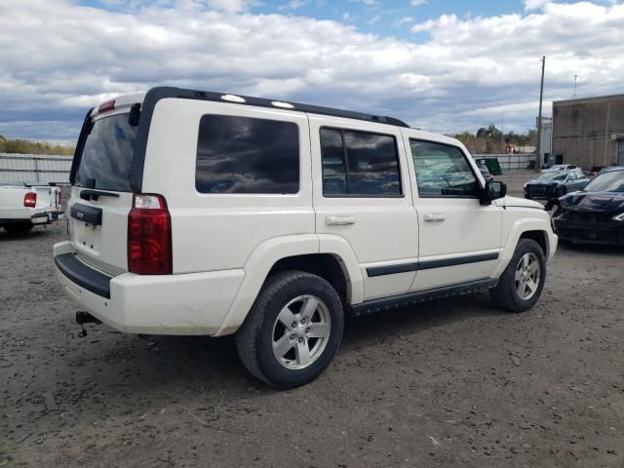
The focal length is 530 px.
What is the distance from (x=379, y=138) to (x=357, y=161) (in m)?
0.35

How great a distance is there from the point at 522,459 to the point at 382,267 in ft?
5.55

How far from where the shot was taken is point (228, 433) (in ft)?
10.1

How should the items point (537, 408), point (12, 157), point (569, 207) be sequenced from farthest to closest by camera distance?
point (12, 157) > point (569, 207) > point (537, 408)

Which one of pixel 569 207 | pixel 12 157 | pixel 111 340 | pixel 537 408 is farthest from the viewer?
pixel 12 157

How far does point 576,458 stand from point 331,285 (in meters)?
1.93

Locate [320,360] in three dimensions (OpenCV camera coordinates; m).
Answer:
(0.06, 0.91, 3.77)

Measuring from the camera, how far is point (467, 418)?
10.6ft

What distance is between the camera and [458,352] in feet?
14.4

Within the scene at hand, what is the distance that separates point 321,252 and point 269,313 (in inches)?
22.8

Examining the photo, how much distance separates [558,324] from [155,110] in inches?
168

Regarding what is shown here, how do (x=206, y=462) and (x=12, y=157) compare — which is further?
(x=12, y=157)

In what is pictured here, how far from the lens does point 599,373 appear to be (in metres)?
3.93

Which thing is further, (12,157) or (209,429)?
(12,157)

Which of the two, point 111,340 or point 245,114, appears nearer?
point 245,114

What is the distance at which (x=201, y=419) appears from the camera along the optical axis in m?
3.23

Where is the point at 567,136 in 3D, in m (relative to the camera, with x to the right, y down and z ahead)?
(26.17, -9.92, 53.72)

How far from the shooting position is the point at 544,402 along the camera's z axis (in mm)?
3457

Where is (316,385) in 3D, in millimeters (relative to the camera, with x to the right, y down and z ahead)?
(31, 1077, 3730)

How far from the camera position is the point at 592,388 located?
367 centimetres

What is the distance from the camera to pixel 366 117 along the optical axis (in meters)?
4.25

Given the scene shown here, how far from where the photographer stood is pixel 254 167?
3467 mm

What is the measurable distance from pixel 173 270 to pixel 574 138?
2279 inches
